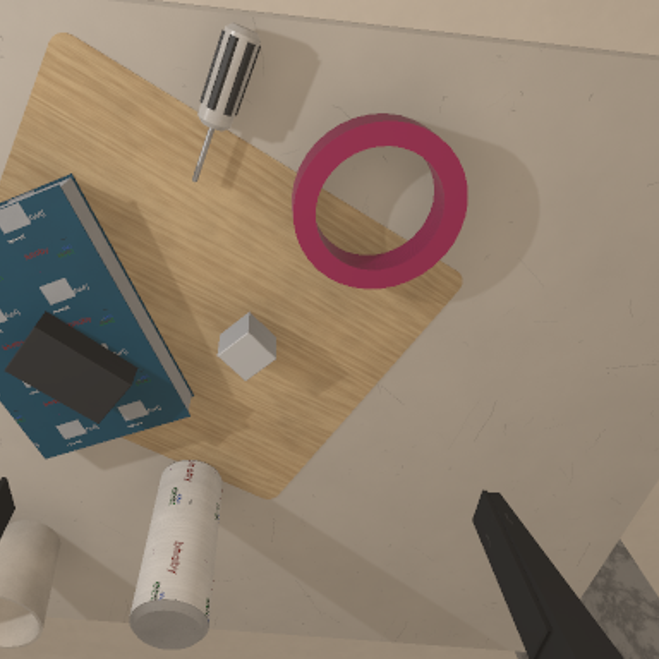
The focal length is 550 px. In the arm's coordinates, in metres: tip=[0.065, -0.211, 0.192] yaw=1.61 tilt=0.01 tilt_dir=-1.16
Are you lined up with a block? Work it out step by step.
Block: at (247, 347)
Where the gripper would land: (259, 174)
Error right in the image: about -0.004 m
Error up in the image: about -0.109 m
Image right, in the arm's axes = (cos(yaw), sin(yaw)) = (cos(1.61), sin(1.61)) = (-0.039, 0.999)
Image up, in the arm's axes = (-sin(yaw), cos(yaw)) = (-0.999, -0.039)
Move = error right * image right + error up * image up = -0.004 * (-0.039, 0.999) + (-0.109) * (-0.999, -0.039) = (0.109, 0.000) m
New position = tip + move = (0.065, -0.211) + (0.109, 0.000) = (0.174, -0.211) m
Length of the move = sqrt(0.109^2 + 0.000^2) = 0.109 m
Lined up (within 0.02 m)? 0.109 >= 0.02, so no
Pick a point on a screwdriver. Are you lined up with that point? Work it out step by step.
Screwdriver: at (227, 81)
Where the gripper would land: (259, 174)
Error right in the image: about -0.019 m
Error up in the image: about 0.055 m
Image right, in the arm's axes = (cos(yaw), sin(yaw)) = (cos(1.61), sin(1.61)) = (-0.039, 0.999)
Image up, in the arm's axes = (-sin(yaw), cos(yaw)) = (-0.999, -0.039)
Move = error right * image right + error up * image up = -0.019 * (-0.039, 0.999) + 0.055 * (-0.999, -0.039) = (-0.054, -0.021) m
New position = tip + move = (0.065, -0.211) + (-0.054, -0.021) = (0.011, -0.232) m
Length of the move = sqrt((-0.054)^2 + (-0.021)^2) = 0.058 m
Lined up (within 0.02 m)? 0.058 >= 0.02, so no
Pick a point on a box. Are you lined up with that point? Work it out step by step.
Box: at (72, 368)
Where the gripper would land: (259, 174)
Error right in the image: about -0.119 m
Error up in the image: about -0.117 m
Image right, in the arm's axes = (cos(yaw), sin(yaw)) = (cos(1.61), sin(1.61)) = (-0.039, 0.999)
Image up, in the arm's axes = (-sin(yaw), cos(yaw)) = (-0.999, -0.039)
Move = error right * image right + error up * image up = -0.119 * (-0.039, 0.999) + (-0.117) * (-0.999, -0.039) = (0.122, -0.114) m
New position = tip + move = (0.065, -0.211) + (0.122, -0.114) = (0.187, -0.325) m
Length of the move = sqrt(0.122^2 + (-0.114)^2) = 0.167 m
Lined up (within 0.02 m)? 0.167 >= 0.02, so no
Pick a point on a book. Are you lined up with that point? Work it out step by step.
Book: at (31, 278)
Where the gripper would land: (259, 174)
Error right in the image: about -0.145 m
Error up in the image: about -0.064 m
Image right, in the arm's axes = (cos(yaw), sin(yaw)) = (cos(1.61), sin(1.61)) = (-0.039, 0.999)
Image up, in the arm's axes = (-sin(yaw), cos(yaw)) = (-0.999, -0.039)
Move = error right * image right + error up * image up = -0.145 * (-0.039, 0.999) + (-0.064) * (-0.999, -0.039) = (0.070, -0.142) m
New position = tip + move = (0.065, -0.211) + (0.070, -0.142) = (0.135, -0.353) m
Length of the move = sqrt(0.070^2 + (-0.142)^2) = 0.158 m
Lined up (within 0.02 m)? 0.158 >= 0.02, so no
